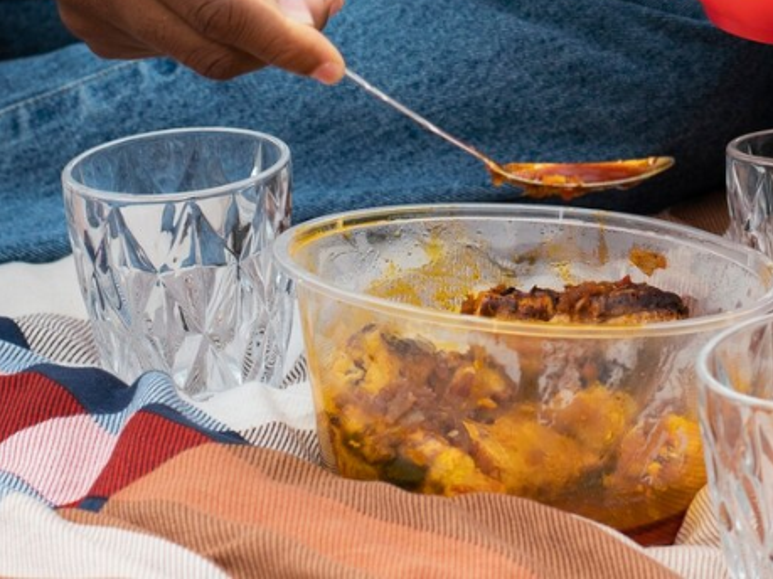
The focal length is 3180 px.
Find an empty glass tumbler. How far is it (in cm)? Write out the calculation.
Position in the image: (184, 254)
Edge pixels: (154, 132), (218, 393)
Apparent size = sqrt((218 - 154)**2 + (393 - 132)**2) = 269 px
Actual size ~ 9.1 cm
Distance from the camera = focal length * actual size / apparent size = 3180 * 9.1 / 269 = 107.6 cm
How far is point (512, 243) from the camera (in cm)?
107.5
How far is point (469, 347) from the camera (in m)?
0.988
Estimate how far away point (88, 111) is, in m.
1.218
